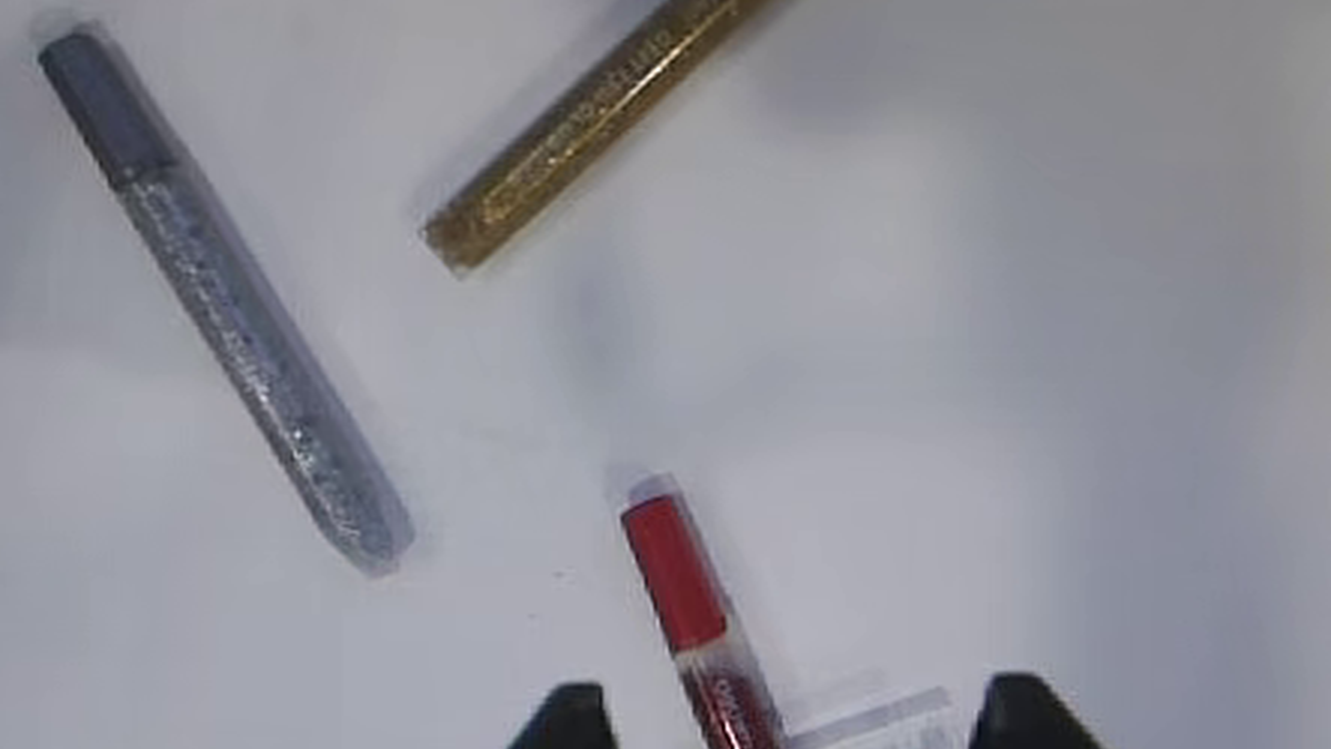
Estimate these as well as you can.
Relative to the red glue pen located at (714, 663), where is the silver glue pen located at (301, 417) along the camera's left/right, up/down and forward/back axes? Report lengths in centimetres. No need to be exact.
9 cm left, 5 cm up, 0 cm back.
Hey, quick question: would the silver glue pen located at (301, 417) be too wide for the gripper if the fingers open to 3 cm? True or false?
False.
